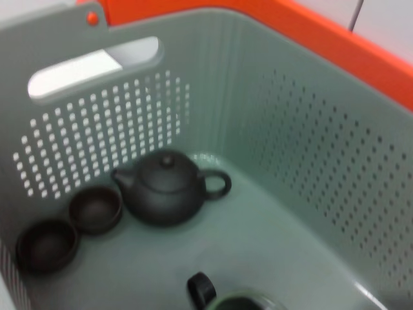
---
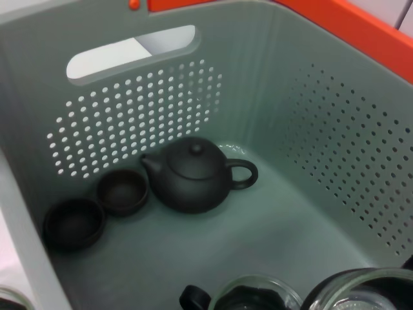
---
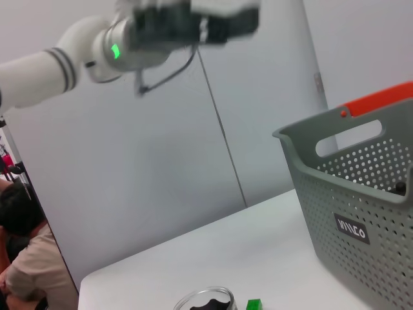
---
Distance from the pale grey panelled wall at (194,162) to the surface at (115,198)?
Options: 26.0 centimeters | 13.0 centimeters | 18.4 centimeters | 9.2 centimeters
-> 18.4 centimeters
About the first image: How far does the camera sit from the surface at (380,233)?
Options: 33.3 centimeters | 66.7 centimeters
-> 33.3 centimeters
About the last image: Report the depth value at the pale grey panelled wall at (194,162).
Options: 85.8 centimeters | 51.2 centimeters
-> 85.8 centimeters
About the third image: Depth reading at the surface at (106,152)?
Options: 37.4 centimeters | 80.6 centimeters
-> 80.6 centimeters
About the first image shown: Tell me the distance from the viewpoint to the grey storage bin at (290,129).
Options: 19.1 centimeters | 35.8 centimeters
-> 35.8 centimeters
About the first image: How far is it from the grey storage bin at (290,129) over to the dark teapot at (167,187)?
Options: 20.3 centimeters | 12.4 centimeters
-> 12.4 centimeters
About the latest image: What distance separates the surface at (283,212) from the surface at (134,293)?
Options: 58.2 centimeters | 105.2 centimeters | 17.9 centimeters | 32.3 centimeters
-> 32.3 centimeters
